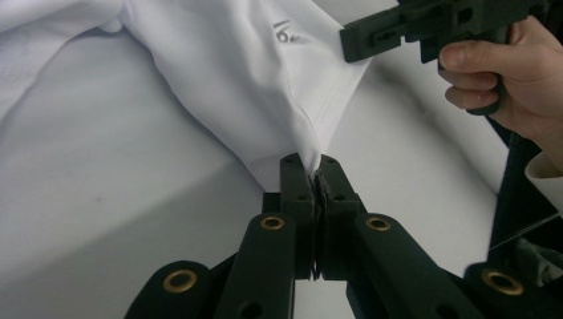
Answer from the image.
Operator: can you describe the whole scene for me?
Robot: a white garment or cloth with a small dark marking lies across a pale, smooth surface, and a black gripper with brass-coloured rings at its joints has hold of its lower edge. at the upper right, someone's hand grips a black mechanical device near the fabric. the area at the far right is darker, and soft shadows fall across the surface.
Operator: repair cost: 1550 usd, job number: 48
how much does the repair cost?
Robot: 1550 usd
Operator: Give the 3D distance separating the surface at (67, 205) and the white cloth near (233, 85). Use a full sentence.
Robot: Measured in 3D, the distance from the surface at (67, 205) to the white cloth near (233, 85) is 6.9 centimeters.
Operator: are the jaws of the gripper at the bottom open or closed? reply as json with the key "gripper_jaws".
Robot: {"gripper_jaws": "closed"}
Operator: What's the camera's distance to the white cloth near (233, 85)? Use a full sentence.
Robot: From the viewpoint of this photo, the white cloth near (233, 85) is 11.5 centimeters away.
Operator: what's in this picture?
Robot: a black two-jawed gripper is pinching the edge of a white piece of fabric on a pale surface, with a hand holding another black device at the upper right.
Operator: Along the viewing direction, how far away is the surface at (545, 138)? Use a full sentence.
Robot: Looking through the camera, the surface at (545, 138) is about 23.9 centimeters away.
